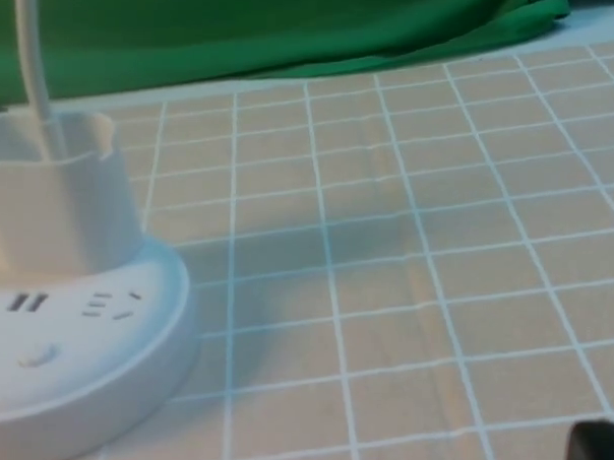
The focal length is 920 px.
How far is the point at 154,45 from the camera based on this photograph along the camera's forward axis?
0.633m

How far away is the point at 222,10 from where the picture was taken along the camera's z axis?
0.624 metres

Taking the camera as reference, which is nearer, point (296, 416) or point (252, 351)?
point (296, 416)

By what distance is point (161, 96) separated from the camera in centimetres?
62.6

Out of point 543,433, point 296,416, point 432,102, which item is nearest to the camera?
point 543,433

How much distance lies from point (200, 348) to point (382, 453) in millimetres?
100

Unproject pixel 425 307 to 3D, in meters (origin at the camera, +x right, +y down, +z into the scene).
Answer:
(0.052, 0.034, 0.406)

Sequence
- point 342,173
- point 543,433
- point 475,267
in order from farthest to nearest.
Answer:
point 342,173
point 475,267
point 543,433

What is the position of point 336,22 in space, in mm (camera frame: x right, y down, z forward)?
(21, -141, 631)

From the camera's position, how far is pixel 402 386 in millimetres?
365

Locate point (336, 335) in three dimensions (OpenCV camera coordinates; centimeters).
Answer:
(1.3, 4.6, 39.5)

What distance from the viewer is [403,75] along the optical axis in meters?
0.614

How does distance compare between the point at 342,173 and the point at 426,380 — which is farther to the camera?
the point at 342,173

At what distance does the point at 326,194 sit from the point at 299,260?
0.200ft

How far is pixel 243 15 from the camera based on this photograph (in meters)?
0.626

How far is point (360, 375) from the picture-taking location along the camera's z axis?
0.372 m

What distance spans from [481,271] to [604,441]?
327mm

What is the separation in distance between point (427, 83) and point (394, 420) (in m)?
0.306

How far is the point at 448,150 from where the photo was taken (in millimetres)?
523

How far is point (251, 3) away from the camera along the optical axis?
0.622 m

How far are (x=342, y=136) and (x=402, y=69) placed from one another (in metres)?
0.100

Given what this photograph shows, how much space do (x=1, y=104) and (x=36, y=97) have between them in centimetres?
25.7

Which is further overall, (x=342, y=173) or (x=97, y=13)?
(x=97, y=13)
